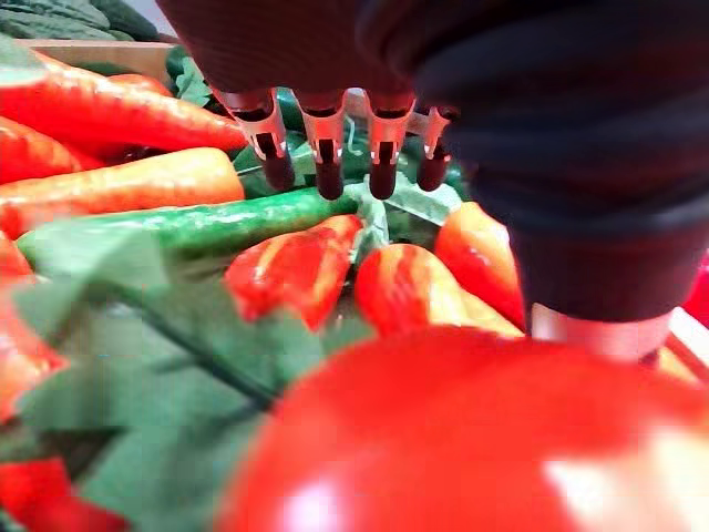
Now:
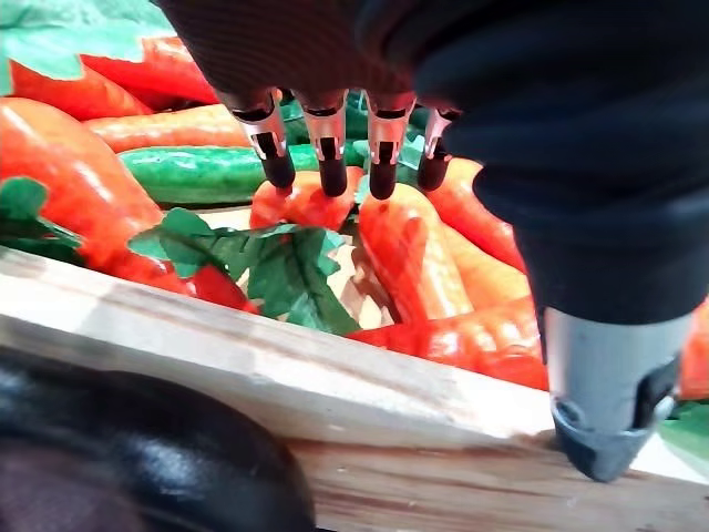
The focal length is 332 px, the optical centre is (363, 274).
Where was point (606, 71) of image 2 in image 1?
on the gripper
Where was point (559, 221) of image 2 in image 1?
on the gripper
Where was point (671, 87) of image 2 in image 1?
on the gripper
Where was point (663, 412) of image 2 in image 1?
out of view
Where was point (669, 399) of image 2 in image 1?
out of view
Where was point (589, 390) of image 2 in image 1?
out of view
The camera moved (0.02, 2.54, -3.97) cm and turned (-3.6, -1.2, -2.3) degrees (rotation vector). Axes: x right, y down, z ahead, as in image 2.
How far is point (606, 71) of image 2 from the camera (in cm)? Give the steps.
Same point in image 1: it moves with the camera, so can't triangulate
Depth: about 3.8 cm
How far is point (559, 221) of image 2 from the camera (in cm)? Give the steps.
Same point in image 1: it moves with the camera, so can't triangulate
Depth: about 4.8 cm
